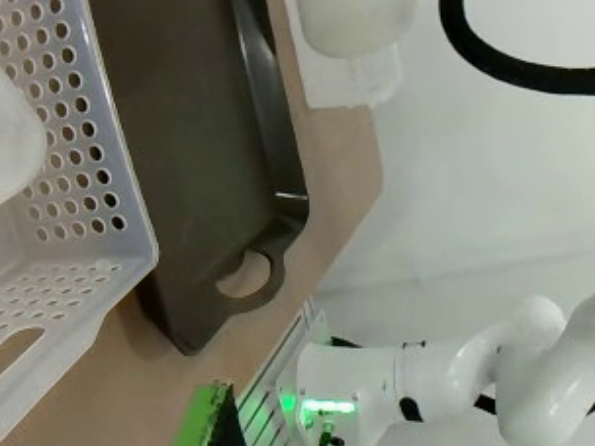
Q1. Tell me which of the surface at <337, 286> and the surface at <136, 2> sits nearer to the lens.
A1. the surface at <136, 2>

Q2. Tell me which of the surface at <357, 265> and the surface at <177, 362> sits nearer to the lens.
A2. the surface at <177, 362>

Q3. What is the distance between the surface at <177, 362> and the surface at <451, 218>, measured point to point in metres?
A3. 1.54m

Q4. What's the distance from my viewpoint to the surface at <478, 323> in metres?
A4. 2.01m

Q5. Need depth of the surface at <451, 218> from the camera. [metres]
A5. 1.93m

